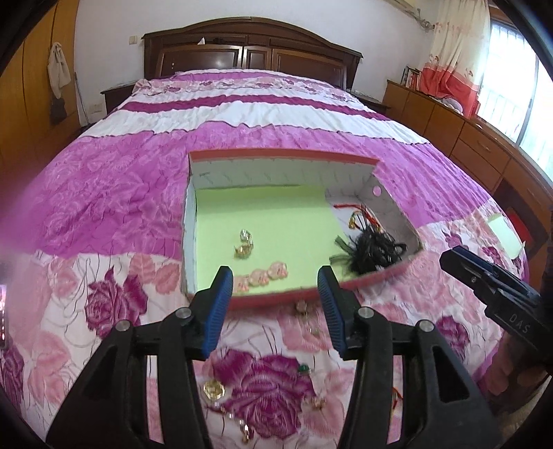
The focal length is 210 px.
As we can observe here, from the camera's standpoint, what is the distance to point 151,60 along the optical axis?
118.6 cm

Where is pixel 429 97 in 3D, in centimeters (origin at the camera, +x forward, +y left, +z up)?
(128.6, -143.3, 112.6)

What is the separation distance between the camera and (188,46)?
1.188m

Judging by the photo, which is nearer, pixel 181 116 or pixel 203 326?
pixel 203 326

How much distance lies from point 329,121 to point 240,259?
619 mm

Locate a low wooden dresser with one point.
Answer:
[467, 138]

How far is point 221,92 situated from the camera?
86.8 centimetres

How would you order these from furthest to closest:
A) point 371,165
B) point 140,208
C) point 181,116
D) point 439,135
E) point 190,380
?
point 439,135, point 181,116, point 371,165, point 140,208, point 190,380

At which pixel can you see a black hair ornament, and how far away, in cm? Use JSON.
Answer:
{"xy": [372, 252], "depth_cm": 21.7}

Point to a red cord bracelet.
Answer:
(372, 218)

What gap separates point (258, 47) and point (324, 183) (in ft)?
5.704

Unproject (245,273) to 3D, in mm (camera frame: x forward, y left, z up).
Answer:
(218, 29, -55)

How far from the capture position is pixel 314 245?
0.845 ft

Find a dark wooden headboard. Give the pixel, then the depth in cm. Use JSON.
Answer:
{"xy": [252, 41], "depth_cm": 131.4}

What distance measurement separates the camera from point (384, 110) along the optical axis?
169.2cm

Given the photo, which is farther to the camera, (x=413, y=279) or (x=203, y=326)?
(x=413, y=279)

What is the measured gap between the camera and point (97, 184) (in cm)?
26.7

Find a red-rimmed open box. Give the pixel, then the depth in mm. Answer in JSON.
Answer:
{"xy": [283, 154], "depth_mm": 252}

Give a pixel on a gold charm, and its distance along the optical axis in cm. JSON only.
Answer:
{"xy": [214, 389], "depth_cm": 12.8}

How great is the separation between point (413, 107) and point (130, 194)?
223.4 centimetres

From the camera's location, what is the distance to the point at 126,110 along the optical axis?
0.614 metres

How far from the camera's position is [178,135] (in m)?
0.437

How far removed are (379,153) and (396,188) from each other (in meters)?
0.177
